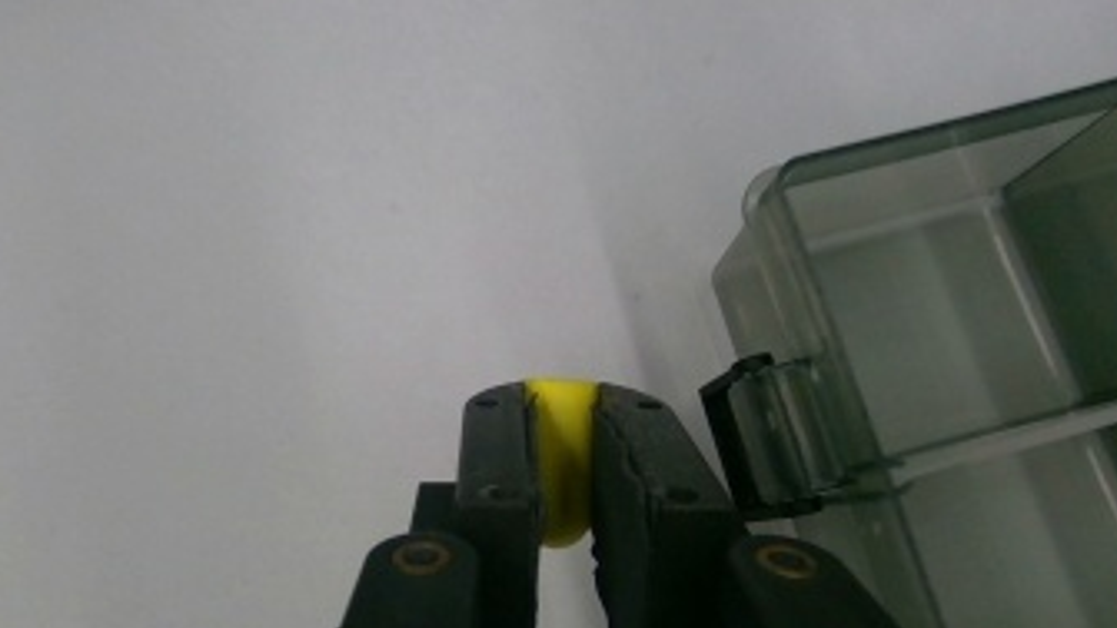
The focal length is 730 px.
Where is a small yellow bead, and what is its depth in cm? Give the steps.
Location: (556, 443)
Endpoints: (561, 380), (561, 546)
Apparent span = 546 - 380 = 166 px
Real span ~ 2.1 cm
Depth = focal length * real span / apparent span = 730 * 2.1 / 166 = 9.2 cm
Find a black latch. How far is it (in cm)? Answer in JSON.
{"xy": [759, 426], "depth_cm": 11.7}
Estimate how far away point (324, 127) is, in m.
0.16
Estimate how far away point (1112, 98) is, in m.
0.12
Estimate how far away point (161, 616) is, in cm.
14.1
